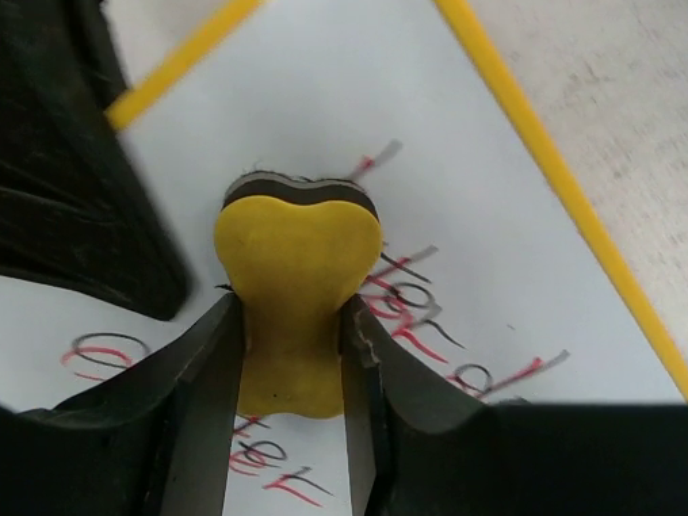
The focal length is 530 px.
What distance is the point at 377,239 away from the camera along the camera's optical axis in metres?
0.126

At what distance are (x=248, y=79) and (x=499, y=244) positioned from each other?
0.252 feet

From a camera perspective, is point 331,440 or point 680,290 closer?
point 331,440

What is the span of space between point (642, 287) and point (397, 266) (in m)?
0.185

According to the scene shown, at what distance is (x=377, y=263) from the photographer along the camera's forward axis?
0.470 ft

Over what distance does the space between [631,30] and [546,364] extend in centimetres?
19.8

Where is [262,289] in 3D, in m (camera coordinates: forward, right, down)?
(0.129, -0.020, 0.008)

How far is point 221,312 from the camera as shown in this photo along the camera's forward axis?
0.125 m

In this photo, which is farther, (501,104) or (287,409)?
(287,409)

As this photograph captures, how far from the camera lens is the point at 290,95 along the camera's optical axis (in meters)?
0.122

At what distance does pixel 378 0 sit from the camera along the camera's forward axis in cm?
11.2

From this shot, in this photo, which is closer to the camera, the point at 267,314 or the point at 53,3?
the point at 53,3

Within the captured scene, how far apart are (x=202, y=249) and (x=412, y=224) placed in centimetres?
5.7

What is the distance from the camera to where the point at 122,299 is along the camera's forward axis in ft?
0.465

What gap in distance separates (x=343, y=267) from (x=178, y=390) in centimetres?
5.6

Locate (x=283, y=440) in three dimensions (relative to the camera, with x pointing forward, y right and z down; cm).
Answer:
(18.5, -2.1, 6.4)

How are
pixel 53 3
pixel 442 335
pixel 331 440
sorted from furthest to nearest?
pixel 331 440, pixel 442 335, pixel 53 3

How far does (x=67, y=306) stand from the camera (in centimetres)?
15.3

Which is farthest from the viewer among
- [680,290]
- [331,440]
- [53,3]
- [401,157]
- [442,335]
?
[680,290]

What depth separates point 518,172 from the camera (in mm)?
134

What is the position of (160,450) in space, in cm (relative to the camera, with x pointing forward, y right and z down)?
(6.3, -2.2, 2.3)

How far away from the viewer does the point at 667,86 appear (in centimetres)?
26.6

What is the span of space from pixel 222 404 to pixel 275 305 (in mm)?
36
